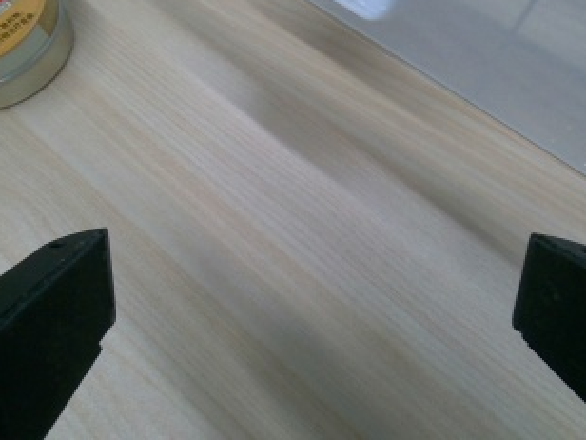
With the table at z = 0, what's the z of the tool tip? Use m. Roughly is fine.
roughly 0.03 meters
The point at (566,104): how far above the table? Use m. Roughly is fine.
roughly 0.00 meters
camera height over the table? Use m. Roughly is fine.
roughly 0.14 meters
